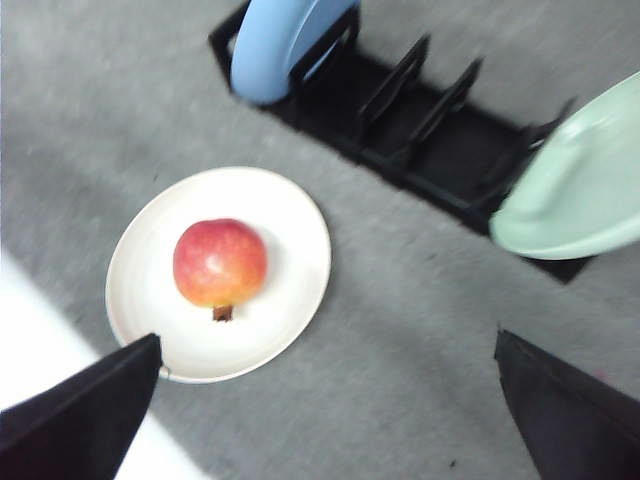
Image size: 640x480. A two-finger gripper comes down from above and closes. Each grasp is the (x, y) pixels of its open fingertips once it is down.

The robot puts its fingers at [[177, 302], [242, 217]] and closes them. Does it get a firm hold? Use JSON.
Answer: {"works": true}

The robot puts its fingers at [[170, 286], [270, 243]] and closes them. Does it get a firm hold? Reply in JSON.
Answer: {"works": true}

